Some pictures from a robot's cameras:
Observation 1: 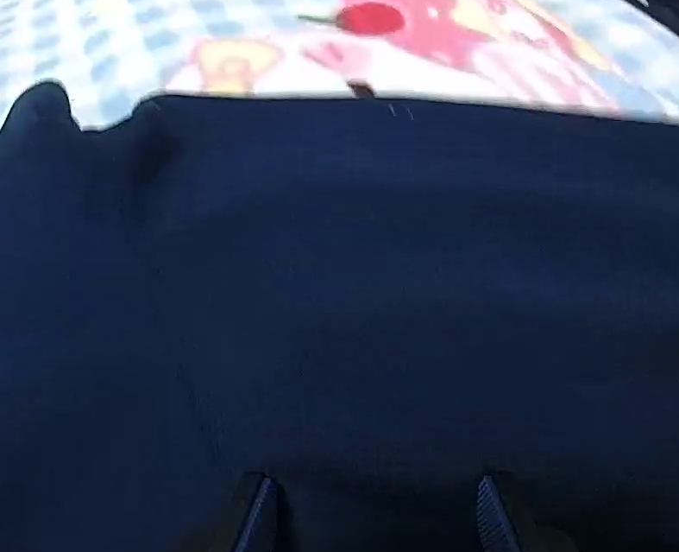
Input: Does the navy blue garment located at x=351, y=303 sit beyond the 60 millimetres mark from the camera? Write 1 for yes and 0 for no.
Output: 1
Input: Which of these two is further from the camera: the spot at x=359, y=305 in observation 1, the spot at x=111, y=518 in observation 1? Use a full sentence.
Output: Measured from the camera, the farther of the spot at x=359, y=305 in observation 1 and the spot at x=111, y=518 in observation 1 is the spot at x=359, y=305 in observation 1.
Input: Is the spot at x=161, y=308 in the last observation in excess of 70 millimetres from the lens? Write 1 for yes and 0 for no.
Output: 1
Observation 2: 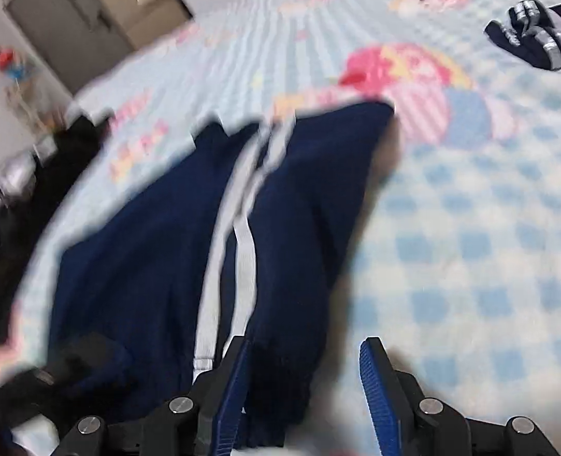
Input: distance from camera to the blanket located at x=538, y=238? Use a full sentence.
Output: From where the picture was taken, the blanket located at x=538, y=238 is about 116 millimetres away.
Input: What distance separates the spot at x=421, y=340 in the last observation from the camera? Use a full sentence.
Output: The camera sees the spot at x=421, y=340 in the last observation at a depth of 115 millimetres.
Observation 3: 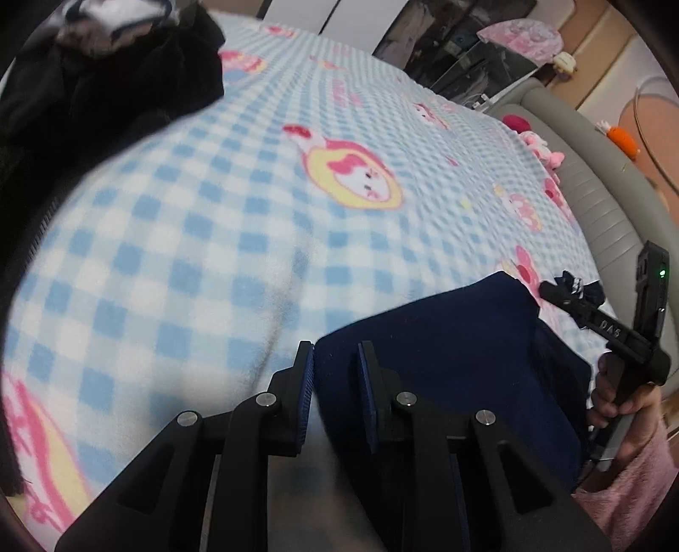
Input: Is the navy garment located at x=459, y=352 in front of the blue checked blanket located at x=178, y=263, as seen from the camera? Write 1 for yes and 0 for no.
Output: 0
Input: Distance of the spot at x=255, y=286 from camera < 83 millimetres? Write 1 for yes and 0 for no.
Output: 0
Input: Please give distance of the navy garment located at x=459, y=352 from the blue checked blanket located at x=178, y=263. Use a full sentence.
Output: The vector from the navy garment located at x=459, y=352 to the blue checked blanket located at x=178, y=263 has a length of 162 millimetres.
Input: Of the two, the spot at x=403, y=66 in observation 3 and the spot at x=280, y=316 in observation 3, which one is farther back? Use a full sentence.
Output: From the camera's viewpoint, the farther of the spot at x=403, y=66 in observation 3 and the spot at x=280, y=316 in observation 3 is the spot at x=403, y=66 in observation 3.
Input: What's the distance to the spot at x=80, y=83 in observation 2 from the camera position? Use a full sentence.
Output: The camera's distance to the spot at x=80, y=83 in observation 2 comes out to 2350 millimetres.
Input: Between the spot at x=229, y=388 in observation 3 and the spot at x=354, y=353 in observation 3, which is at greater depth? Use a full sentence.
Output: Of the spot at x=229, y=388 in observation 3 and the spot at x=354, y=353 in observation 3, the more distant from the viewpoint is the spot at x=354, y=353 in observation 3.
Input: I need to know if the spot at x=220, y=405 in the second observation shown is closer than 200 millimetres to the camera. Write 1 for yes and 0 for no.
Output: 1
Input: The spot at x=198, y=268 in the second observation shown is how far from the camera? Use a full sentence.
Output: From where the picture was taken, the spot at x=198, y=268 in the second observation shown is about 193 millimetres away.
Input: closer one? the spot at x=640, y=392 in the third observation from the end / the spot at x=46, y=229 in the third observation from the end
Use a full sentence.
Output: Measured from the camera, the closer of the spot at x=640, y=392 in the third observation from the end and the spot at x=46, y=229 in the third observation from the end is the spot at x=640, y=392 in the third observation from the end.
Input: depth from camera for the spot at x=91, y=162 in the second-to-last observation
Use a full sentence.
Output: The depth of the spot at x=91, y=162 in the second-to-last observation is 501 millimetres.
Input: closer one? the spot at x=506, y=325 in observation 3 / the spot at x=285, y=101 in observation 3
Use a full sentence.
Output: Of the spot at x=506, y=325 in observation 3 and the spot at x=285, y=101 in observation 3, the camera is closer to the spot at x=506, y=325 in observation 3.
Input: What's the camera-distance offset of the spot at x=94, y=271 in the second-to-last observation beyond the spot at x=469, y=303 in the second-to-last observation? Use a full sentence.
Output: The additional distance from the camera to the spot at x=94, y=271 in the second-to-last observation, beyond the spot at x=469, y=303 in the second-to-last observation, is 136 millimetres.
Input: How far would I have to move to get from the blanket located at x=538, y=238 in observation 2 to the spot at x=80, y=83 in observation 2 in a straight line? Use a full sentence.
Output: Between the blanket located at x=538, y=238 in observation 2 and the spot at x=80, y=83 in observation 2, the distance is 3317 millimetres.
